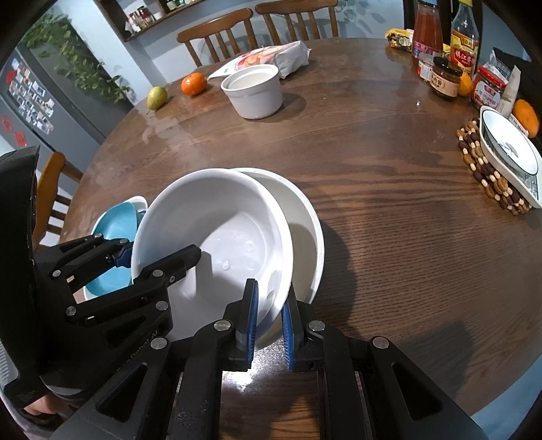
- Please report the distance between the lens and the surface at x=437, y=256. Use centimeters. Roughly is fine. Leave out the unit.
= 15
- So how far away from us is the surface at x=196, y=165 in this picture in centimeters? Roughly is fine. Leave out the unit.
= 28
- What depth does the camera see the surface at x=225, y=400 at in centimeters? Roughly is fine. Leave out the unit.
= 13
- How distant is the surface at x=291, y=96 from the surface at x=180, y=343 in centimeters? Roughly is fine. Leave out the unit.
= 35
